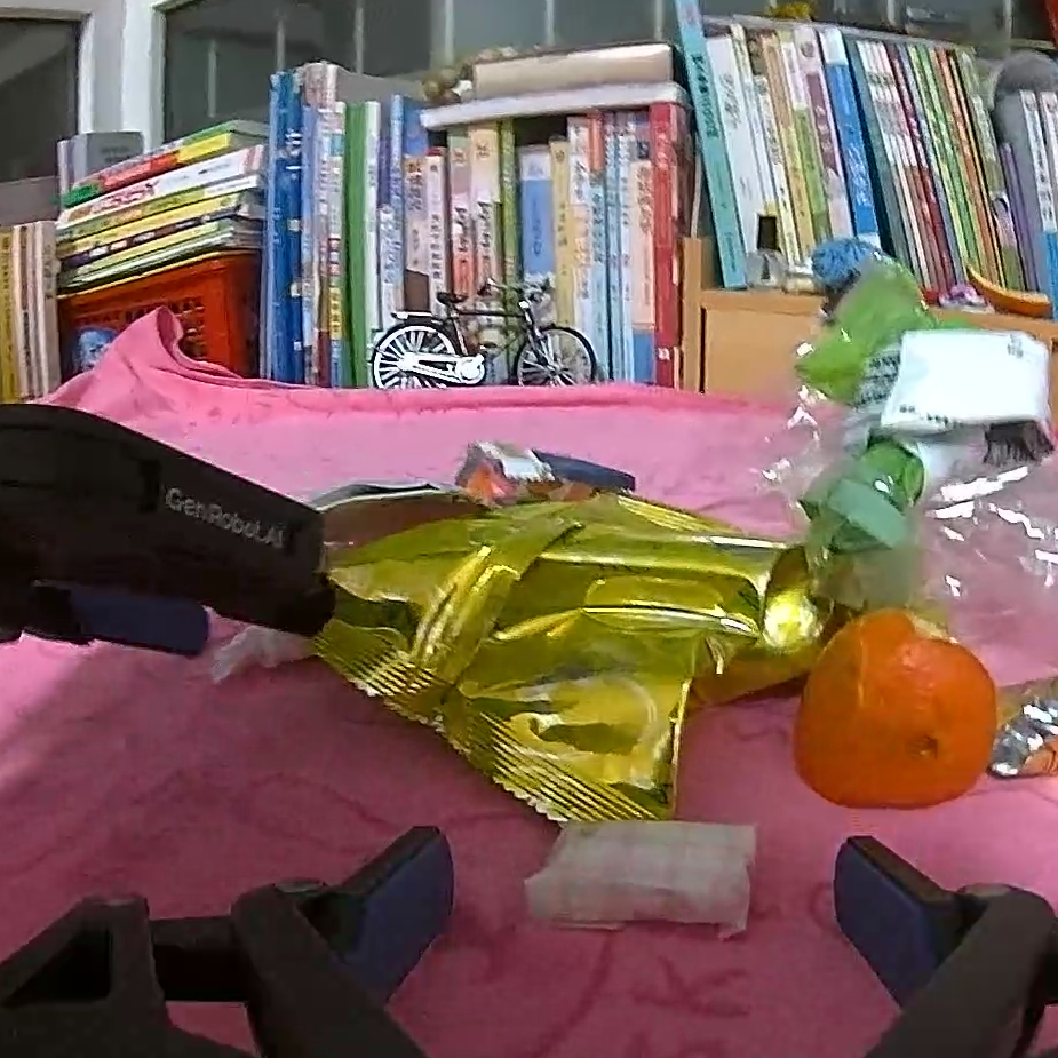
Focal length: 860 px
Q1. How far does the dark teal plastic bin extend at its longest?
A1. Not in view

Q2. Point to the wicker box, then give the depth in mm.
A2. No wicker box visible

Q3. Find the orange. Give the pixel, then the depth in mm.
A3. (896, 712), 187 mm

